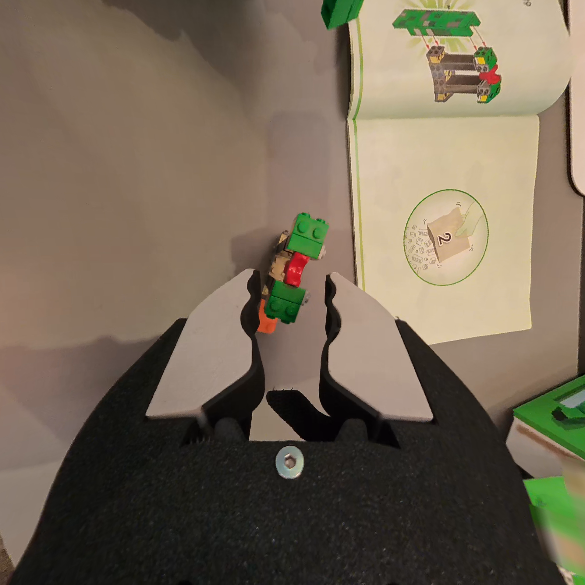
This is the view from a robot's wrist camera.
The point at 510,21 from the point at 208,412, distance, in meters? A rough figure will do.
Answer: Roughly 0.33m
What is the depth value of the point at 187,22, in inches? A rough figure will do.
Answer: Roughly 7in
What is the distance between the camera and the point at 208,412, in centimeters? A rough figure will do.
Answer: Roughly 6cm
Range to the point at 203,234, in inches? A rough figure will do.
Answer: Roughly 8in
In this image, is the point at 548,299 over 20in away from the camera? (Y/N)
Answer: N
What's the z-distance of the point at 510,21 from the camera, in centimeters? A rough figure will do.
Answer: Roughly 19cm
